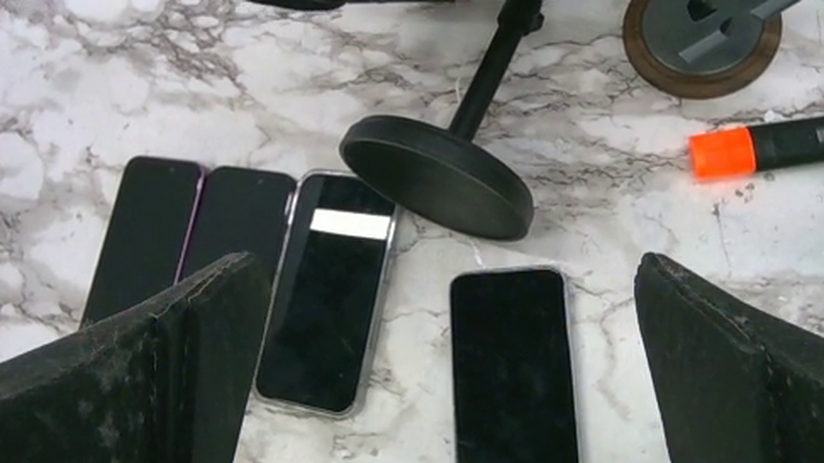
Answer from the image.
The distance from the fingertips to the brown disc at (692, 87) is 30 centimeters.
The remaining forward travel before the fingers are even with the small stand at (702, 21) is 21 centimeters.
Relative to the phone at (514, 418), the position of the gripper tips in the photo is higher.
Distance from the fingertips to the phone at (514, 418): 25 centimeters.
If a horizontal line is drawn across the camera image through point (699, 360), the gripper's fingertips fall above it.
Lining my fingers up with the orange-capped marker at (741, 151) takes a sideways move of 16 centimeters right.
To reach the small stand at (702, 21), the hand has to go right.
